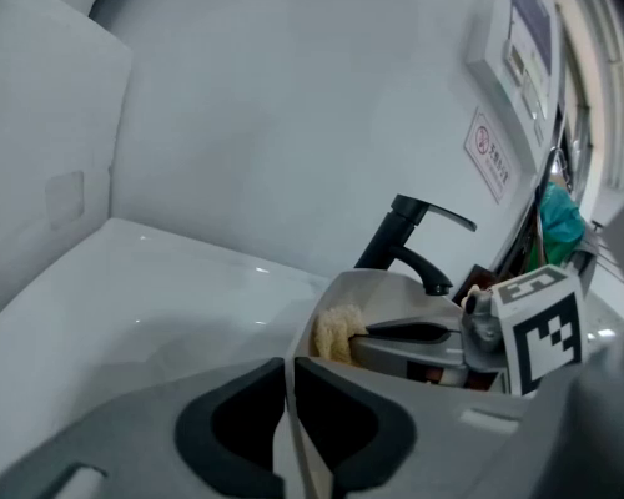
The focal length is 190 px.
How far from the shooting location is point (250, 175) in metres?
0.24

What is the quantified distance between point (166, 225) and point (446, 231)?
21.88 inches

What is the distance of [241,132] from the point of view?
21.9 cm

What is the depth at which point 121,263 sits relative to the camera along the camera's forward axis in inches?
5.31

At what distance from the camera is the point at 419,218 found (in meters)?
0.22

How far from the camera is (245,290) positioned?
21.0 centimetres

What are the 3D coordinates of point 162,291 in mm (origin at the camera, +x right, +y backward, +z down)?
(-139, -142, 37)

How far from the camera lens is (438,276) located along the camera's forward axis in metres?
0.17

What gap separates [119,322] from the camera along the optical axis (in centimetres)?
9.3

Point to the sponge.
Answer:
(337,331)

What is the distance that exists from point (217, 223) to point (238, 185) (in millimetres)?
65

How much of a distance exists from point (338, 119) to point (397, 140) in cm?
10.9

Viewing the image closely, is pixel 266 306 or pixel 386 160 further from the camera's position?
pixel 386 160

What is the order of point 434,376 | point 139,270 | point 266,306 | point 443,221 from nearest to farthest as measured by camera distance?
1. point 434,376
2. point 139,270
3. point 266,306
4. point 443,221

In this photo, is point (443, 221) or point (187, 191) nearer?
point (187, 191)

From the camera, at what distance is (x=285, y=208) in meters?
0.28

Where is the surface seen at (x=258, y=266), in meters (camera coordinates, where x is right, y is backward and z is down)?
(-0.075, -0.260, 0.023)

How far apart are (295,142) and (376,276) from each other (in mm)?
208
